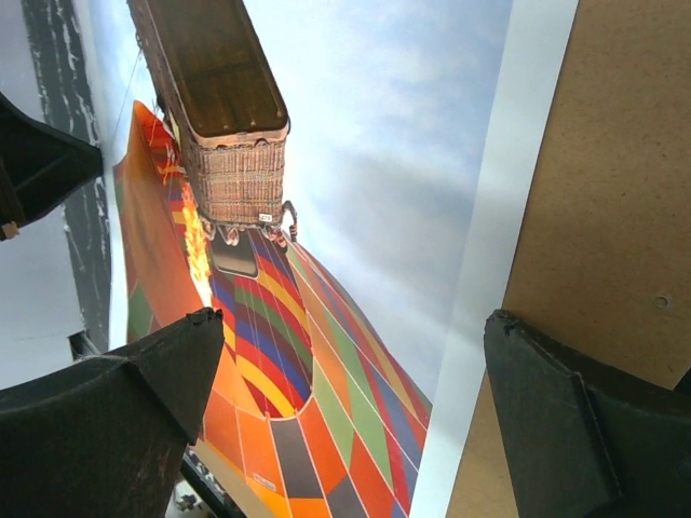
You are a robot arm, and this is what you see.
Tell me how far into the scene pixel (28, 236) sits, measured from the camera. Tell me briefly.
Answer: 45.3 centimetres, roughly.
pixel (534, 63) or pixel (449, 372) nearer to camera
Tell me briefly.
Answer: Pixel (534, 63), it seems.
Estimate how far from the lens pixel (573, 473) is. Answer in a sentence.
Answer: I'd say 8.2 centimetres.
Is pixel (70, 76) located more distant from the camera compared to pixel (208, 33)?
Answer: Yep.
